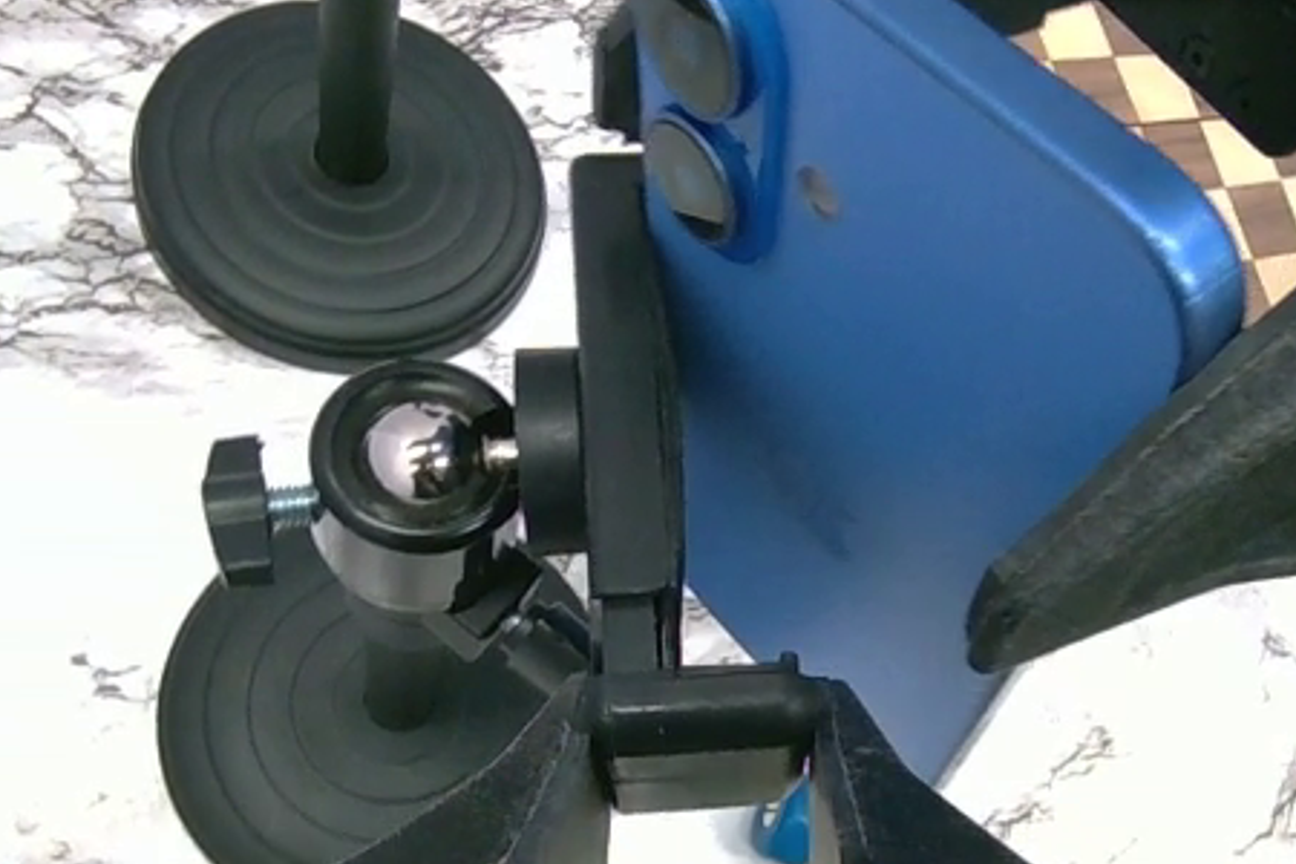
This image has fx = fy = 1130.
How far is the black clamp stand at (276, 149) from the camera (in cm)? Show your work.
Real size: about 10.5 cm
Edges: (138, 206), (480, 66)
Size in pixels = sqrt((480 - 138)^2 + (206 - 66)^2) = 370 px
Depth = focal length * real size / size in pixels = 1130 * 10.5 / 370 = 32.1 cm
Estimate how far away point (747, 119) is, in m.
0.106
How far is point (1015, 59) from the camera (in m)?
0.086
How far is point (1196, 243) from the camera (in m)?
0.081
